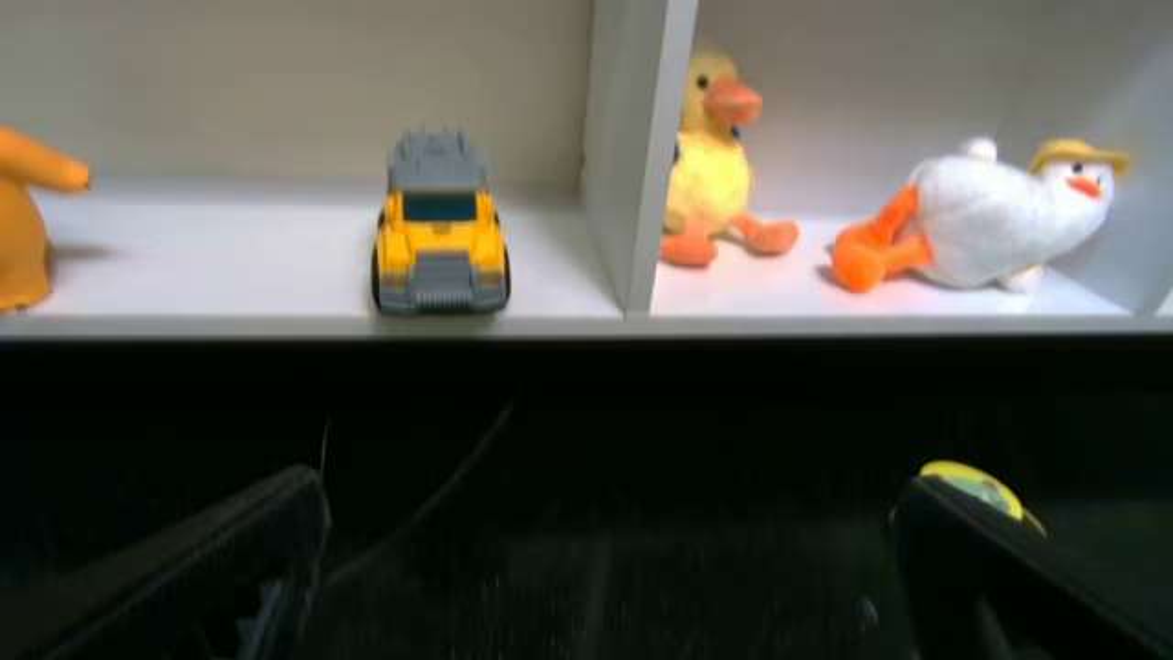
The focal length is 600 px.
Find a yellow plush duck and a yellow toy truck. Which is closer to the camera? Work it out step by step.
Yellow plush duck: pixel (715, 164), depth ≈ 35.3 cm
Yellow toy truck: pixel (440, 244), depth ≈ 26.1 cm
Compare the depths: 26.1 < 35.3
Closer to the camera: yellow toy truck
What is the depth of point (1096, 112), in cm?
36.3
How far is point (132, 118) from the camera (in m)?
0.39
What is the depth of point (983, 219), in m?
0.32
